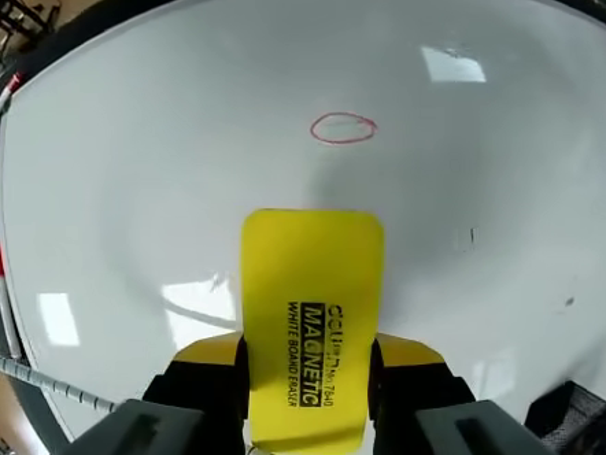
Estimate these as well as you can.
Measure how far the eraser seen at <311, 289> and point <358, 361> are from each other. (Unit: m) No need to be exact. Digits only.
0.03
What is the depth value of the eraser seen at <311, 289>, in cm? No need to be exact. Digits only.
9
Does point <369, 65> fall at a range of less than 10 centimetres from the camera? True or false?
False
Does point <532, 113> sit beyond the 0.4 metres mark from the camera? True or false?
False
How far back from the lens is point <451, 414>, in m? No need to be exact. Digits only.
0.05
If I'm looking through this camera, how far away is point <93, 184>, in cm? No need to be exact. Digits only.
18
